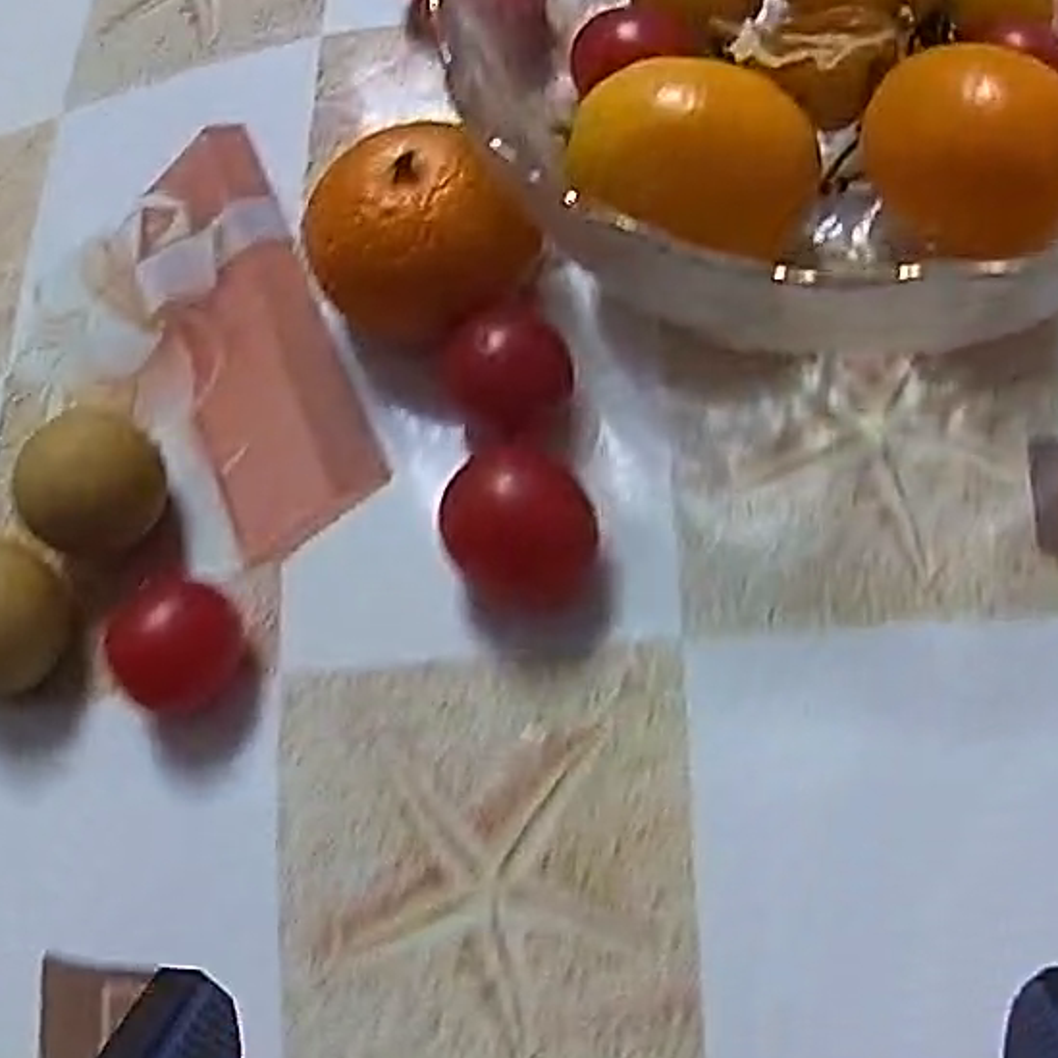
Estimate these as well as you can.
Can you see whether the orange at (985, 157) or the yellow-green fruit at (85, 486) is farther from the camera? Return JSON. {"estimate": "yellow-green fruit"}
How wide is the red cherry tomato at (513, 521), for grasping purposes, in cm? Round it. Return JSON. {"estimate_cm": 2}
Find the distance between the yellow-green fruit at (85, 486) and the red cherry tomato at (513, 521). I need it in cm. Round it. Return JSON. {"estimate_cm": 7}
